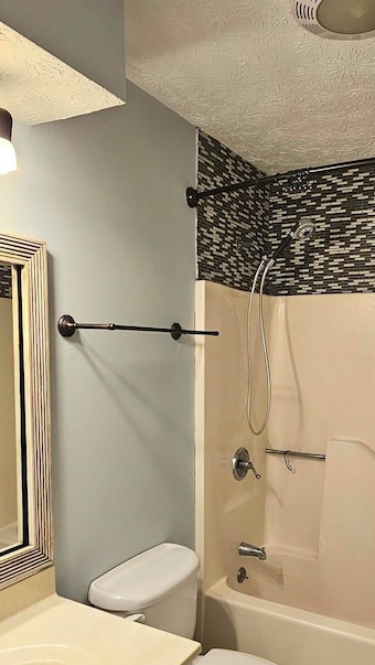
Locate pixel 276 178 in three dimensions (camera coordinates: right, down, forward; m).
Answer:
(0.37, -0.60, 2.15)

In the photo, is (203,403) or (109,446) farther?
(203,403)

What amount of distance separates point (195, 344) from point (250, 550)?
106 centimetres

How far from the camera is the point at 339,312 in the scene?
2.57m

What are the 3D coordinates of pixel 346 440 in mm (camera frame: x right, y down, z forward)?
(793, 545, 2436)

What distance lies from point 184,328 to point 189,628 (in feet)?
3.76

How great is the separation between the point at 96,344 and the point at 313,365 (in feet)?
4.41

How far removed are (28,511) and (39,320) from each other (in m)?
0.53

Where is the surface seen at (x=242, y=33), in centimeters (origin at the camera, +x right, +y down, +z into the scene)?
(15, -78, 149)

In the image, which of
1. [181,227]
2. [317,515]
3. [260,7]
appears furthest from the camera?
[317,515]

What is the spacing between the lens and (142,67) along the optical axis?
1.72 meters

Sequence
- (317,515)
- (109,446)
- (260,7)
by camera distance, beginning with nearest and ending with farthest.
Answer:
1. (260,7)
2. (109,446)
3. (317,515)

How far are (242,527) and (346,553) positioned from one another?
0.53 m

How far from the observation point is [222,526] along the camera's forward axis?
7.43ft

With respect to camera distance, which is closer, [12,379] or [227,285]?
[12,379]

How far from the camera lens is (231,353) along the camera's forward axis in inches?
93.6

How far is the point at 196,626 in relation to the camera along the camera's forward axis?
6.91 ft

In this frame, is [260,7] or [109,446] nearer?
[260,7]

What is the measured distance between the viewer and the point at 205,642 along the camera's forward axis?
6.82ft

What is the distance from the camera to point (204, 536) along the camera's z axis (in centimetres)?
213

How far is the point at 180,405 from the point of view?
2.07 meters

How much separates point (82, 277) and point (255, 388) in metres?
1.27

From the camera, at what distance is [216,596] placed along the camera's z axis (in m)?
2.08
